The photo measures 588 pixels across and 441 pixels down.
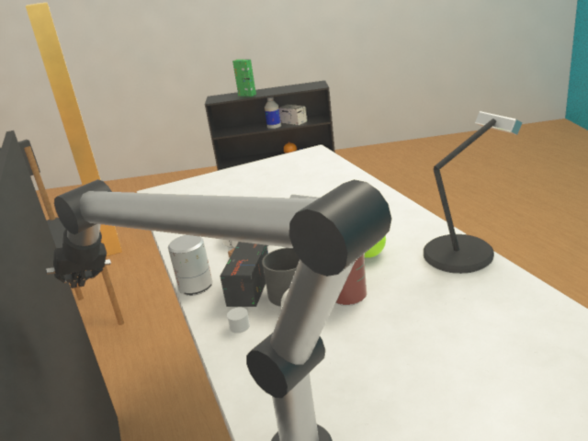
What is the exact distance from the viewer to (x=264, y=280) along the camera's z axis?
1.132 metres

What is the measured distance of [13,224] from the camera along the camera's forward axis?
1144 mm

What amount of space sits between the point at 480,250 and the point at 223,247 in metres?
0.585

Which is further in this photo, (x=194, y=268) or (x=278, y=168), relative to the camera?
(x=278, y=168)

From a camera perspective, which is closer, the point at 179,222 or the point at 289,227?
the point at 289,227

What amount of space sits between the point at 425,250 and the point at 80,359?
100.4cm

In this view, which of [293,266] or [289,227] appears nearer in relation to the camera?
[289,227]

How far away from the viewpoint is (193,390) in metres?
2.096

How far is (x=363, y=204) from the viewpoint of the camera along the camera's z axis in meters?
0.484

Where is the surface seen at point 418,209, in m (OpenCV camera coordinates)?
(0.313, -0.029, 1.370)

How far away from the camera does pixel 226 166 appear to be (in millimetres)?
2779

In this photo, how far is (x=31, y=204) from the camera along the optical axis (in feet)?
4.793

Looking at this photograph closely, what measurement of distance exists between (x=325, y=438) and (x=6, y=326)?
20.91 inches

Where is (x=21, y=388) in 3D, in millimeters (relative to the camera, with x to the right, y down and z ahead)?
(-423, 260, 847)

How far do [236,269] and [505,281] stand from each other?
0.521 m

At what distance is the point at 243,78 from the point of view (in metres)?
2.605

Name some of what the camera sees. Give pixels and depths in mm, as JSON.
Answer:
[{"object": "can", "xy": [190, 265], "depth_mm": 1103}, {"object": "box", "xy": [244, 275], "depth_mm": 1045}, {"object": "cylinder", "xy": [238, 320], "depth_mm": 995}]

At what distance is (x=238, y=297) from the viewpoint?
42.18 inches
